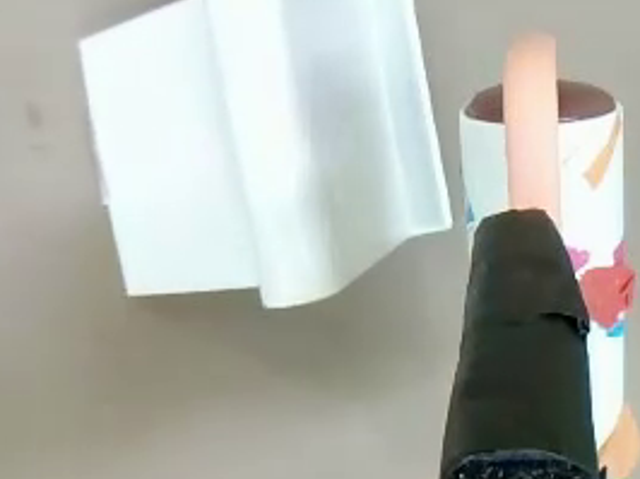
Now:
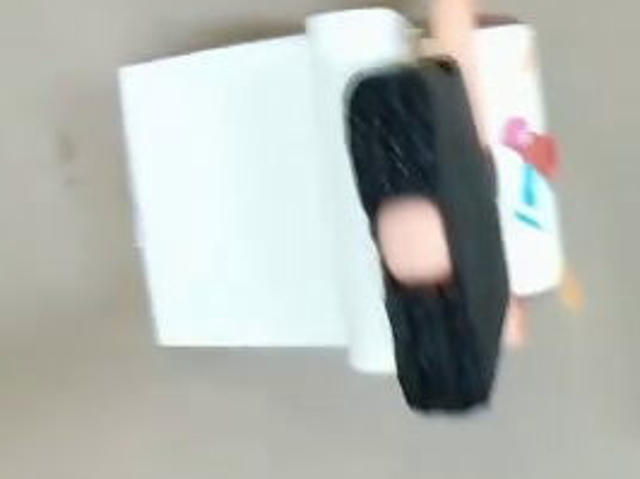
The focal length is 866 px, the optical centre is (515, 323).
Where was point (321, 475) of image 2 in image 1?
[294, 423]
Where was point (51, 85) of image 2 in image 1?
[19, 63]
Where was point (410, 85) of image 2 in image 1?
moved
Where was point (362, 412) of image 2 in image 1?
[334, 361]
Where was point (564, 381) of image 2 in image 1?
hidden
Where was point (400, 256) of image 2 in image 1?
moved
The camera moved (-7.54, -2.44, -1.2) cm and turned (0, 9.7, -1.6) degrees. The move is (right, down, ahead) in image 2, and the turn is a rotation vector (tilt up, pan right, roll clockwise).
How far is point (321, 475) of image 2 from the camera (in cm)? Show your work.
In image 1: (294, 423)
Lens distortion: small
Corrected for the turn = (294, 423) rotated by (0, -9.7, 1.6) degrees = (126, 420)
Parallax in x = 126 − 321 = -195 px
Pixels from centre = 126 − 515 = -389 px
Depth = (focal length × move right − pixels from centre × move ahead) ÷ parallax = (866 × (-7.54) − (-389) × (-1.2)) ÷ (-195) = (-6529.64 − 466.8) ÷ (-195) = -6996.44 ÷ (-195) = 35.9 cm
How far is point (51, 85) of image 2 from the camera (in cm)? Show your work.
In image 1: (19, 63)
Lens distortion: too large to triangulate
Depth ≈ 26.8 cm
